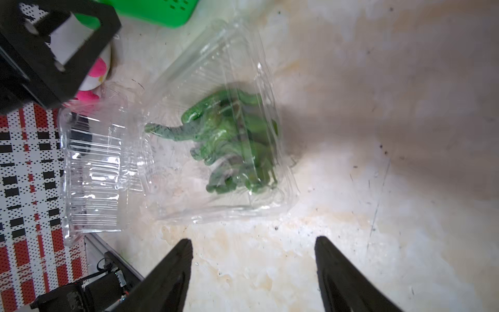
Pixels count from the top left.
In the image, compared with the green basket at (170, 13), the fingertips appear lower.
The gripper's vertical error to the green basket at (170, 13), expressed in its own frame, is 13.4 centimetres up.
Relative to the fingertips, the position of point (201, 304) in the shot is lower.
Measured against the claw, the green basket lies left.
